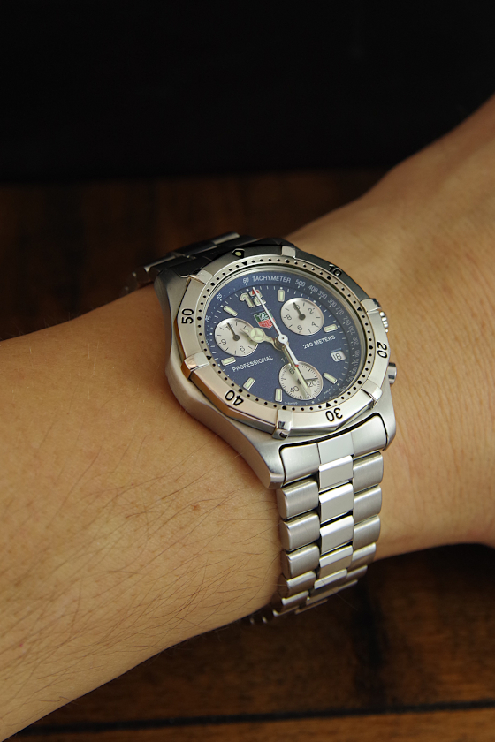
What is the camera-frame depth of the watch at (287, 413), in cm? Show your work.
Edges: (204, 240), (355, 582)
Physical size parallel to the image plane ≈ 6.8 cm
Size in pixels = sqrt((355 - 204)^2 + (582 - 240)^2) = 374 px
Focal length ≈ 1690 px
Distance from the camera = focal length * physical size / size in pixels = 1690 * 6.8 / 374 = 30.7 cm
